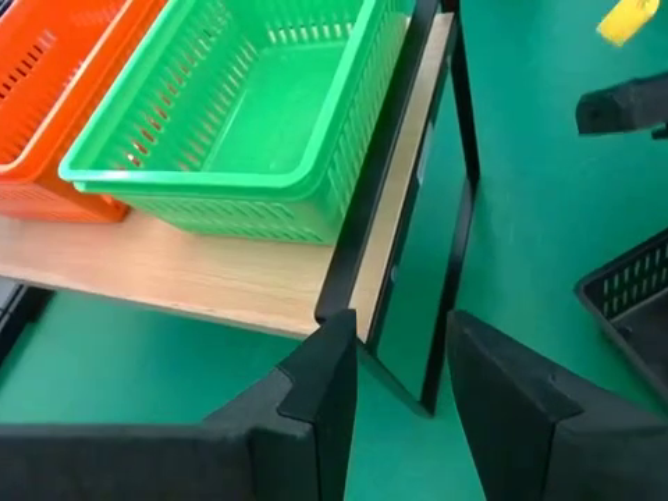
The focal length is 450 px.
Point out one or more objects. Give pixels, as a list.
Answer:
- shelf [370, 265]

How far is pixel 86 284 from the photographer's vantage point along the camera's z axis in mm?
246

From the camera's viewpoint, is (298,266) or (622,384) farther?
(622,384)

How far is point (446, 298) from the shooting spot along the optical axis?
0.328 meters

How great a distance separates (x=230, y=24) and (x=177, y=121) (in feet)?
0.237

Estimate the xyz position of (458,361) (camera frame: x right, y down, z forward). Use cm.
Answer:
(2.6, 2.3, 9.1)

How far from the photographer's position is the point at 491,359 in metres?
0.074

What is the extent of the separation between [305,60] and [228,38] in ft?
0.148

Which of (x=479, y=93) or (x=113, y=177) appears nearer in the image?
(x=113, y=177)

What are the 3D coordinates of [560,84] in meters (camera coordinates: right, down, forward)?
(0.203, -0.149, 0.391)

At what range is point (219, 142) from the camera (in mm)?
260

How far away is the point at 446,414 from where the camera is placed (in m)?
0.288

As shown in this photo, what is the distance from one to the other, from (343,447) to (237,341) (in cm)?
30.6

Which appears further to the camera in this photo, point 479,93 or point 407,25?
point 479,93

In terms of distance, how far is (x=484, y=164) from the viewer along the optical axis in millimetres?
375

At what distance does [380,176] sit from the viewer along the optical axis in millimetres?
170

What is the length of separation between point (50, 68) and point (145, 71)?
13.8 centimetres

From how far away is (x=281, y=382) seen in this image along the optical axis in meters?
0.070
